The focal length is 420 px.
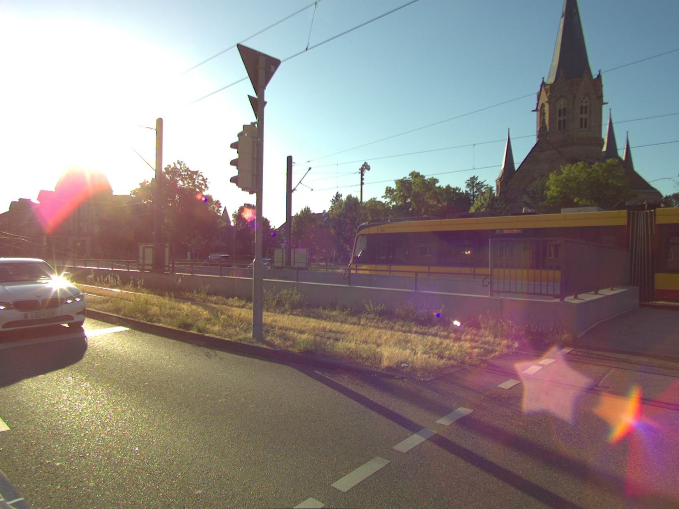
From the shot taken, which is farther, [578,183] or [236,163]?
[578,183]

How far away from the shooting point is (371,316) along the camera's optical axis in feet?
32.0

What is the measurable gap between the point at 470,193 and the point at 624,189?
24002mm

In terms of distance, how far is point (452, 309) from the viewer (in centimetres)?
913

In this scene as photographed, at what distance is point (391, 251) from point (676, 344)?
47.5 feet

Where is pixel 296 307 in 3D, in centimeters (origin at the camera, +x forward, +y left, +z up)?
(1143, 118, -141)

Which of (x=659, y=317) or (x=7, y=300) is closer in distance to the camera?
(x=7, y=300)

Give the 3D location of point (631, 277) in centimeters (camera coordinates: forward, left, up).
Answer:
(1393, -920, -69)

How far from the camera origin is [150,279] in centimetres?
1818

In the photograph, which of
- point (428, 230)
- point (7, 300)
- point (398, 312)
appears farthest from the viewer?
point (428, 230)

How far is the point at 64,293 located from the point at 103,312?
6.16 ft

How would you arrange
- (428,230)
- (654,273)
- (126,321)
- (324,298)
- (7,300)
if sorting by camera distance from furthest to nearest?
(428,230) → (654,273) → (324,298) → (126,321) → (7,300)

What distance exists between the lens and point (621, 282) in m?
12.4

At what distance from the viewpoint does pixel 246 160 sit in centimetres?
654

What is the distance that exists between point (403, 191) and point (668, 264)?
212 feet

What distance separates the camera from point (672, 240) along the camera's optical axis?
47.0ft

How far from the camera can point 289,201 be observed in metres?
24.3

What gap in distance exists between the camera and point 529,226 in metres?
17.1

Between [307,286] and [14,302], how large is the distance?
679 cm

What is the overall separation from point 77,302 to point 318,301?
5.82 meters

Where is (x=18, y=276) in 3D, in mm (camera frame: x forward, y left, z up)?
(10080, 7956, -524)

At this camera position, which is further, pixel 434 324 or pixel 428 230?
pixel 428 230

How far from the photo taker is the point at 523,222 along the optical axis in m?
17.2
